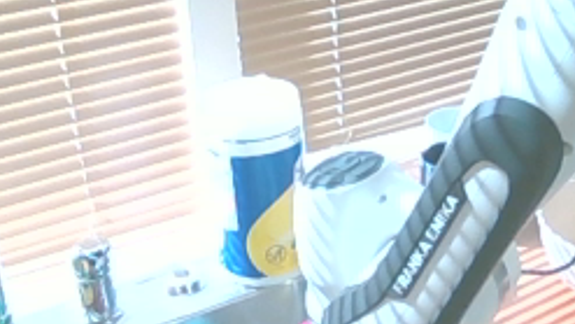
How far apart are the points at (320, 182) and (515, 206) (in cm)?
20.5
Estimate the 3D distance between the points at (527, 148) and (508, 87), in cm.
3.7
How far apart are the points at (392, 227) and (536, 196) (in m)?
0.181
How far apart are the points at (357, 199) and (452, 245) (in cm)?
14.5
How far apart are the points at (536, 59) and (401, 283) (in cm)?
16.4
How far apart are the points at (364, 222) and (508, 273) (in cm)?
11.3
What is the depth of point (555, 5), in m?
0.500
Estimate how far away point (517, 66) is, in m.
0.522
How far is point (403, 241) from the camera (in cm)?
57.0
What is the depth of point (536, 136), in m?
0.511
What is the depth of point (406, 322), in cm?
58.6
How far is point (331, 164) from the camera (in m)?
0.725
